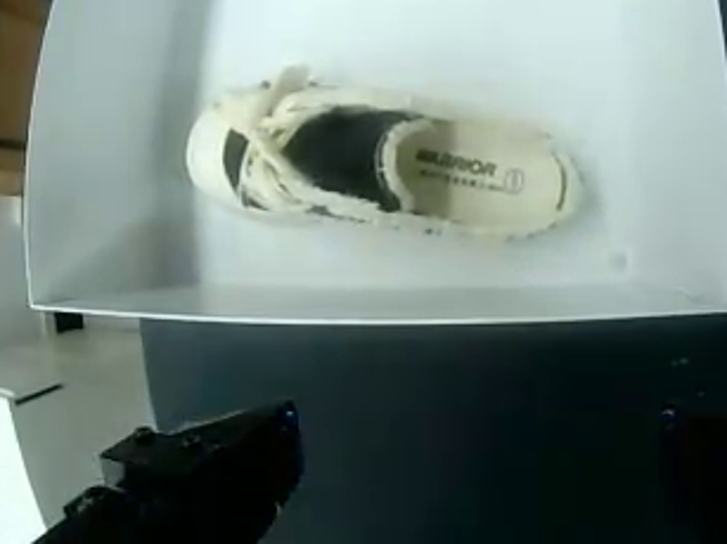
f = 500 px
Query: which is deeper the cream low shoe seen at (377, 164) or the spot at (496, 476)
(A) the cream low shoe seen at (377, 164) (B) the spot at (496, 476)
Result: (B)
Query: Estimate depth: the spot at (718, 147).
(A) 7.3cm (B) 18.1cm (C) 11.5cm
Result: (B)
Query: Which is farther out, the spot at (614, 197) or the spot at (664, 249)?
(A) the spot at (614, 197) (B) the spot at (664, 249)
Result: (A)
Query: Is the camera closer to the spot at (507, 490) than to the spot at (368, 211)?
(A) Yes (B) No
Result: (B)
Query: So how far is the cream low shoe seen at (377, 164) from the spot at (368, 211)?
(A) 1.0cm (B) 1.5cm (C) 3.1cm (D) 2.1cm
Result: (C)
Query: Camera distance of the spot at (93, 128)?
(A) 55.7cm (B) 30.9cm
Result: (B)
